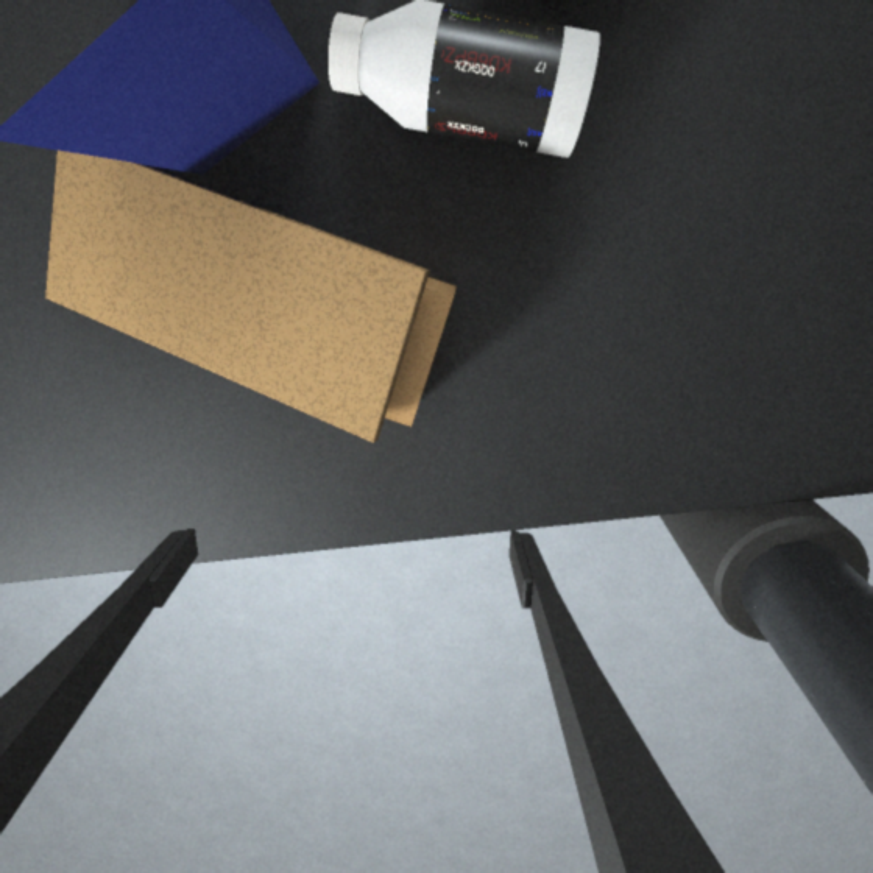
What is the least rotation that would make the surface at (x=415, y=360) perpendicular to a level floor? Roughly 90°.
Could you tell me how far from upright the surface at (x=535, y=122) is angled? Roughly 50°.
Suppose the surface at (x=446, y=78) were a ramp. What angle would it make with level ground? Roughly 16°.
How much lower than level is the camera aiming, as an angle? Roughly 70°.
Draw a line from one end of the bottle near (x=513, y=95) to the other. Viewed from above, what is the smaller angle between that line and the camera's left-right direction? Roughly 10°.
